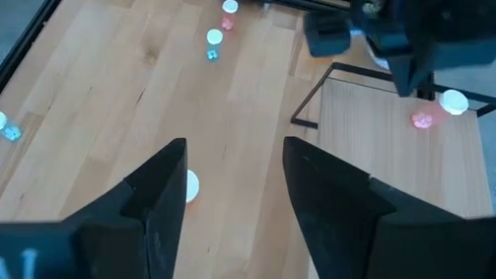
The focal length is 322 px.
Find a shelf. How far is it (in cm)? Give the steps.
Location: (386, 137)
Endpoints: (318, 127), (484, 168)
Size in pixels = sqrt((484 - 318)^2 + (168 - 127)^2) = 171 px
Actual size ≈ 19.4 cm
Distance from the camera = focal length * actual size / size in pixels = 322 * 19.4 / 171 = 36.5 cm
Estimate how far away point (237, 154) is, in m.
0.517
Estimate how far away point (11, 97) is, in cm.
54.4
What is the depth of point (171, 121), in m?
0.539
